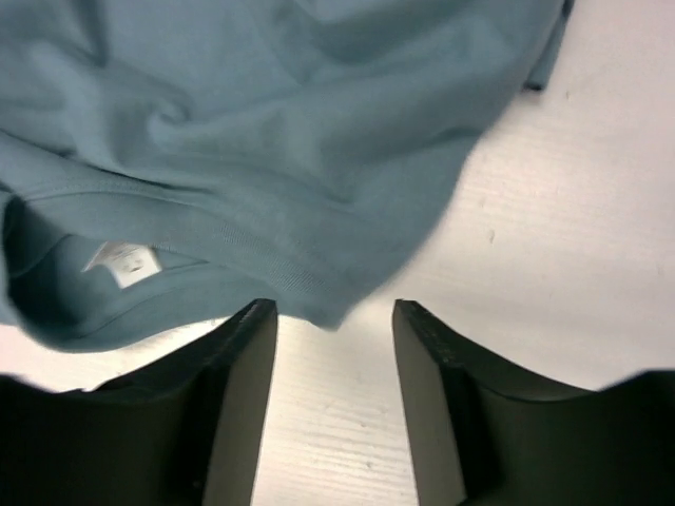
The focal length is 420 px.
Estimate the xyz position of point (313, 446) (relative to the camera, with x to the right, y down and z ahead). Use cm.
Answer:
(-1.1, 10.3, 21.9)

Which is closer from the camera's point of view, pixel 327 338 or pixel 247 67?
pixel 247 67

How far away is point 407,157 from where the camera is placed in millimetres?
179

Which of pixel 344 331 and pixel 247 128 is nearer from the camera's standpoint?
pixel 247 128

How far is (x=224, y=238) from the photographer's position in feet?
0.620

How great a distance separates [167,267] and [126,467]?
0.515 feet

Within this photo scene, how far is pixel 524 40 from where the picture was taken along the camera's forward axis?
0.468 ft

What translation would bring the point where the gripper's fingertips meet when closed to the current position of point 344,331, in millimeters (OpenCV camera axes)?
(5, 18, 55)

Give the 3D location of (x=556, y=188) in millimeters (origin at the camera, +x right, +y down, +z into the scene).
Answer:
(100, -28, 185)

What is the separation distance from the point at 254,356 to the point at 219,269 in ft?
0.302

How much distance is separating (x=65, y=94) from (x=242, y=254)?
10.2 centimetres

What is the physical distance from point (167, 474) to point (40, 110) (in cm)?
18.1

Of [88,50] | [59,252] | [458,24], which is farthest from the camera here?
[59,252]

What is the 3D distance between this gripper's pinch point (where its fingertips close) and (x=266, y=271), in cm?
5.3

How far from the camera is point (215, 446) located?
79 mm

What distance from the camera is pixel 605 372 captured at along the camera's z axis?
0.663 feet

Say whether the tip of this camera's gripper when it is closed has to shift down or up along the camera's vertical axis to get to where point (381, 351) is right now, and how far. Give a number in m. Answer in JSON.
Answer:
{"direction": "down", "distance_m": 0.029}

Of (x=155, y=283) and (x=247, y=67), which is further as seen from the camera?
(x=155, y=283)

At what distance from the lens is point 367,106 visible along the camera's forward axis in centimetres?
15.7

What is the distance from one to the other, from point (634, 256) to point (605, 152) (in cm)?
5.1

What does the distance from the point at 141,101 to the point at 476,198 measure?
0.506 ft

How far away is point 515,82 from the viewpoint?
15.2cm

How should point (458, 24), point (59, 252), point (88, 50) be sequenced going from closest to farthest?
point (458, 24) < point (88, 50) < point (59, 252)

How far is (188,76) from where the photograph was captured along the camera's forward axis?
17.7cm

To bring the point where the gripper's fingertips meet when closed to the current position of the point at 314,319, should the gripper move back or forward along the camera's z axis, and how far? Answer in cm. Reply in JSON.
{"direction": "forward", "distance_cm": 5.3}

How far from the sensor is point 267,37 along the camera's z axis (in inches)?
6.63

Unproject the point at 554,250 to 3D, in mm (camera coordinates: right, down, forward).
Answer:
(102, 0, 191)
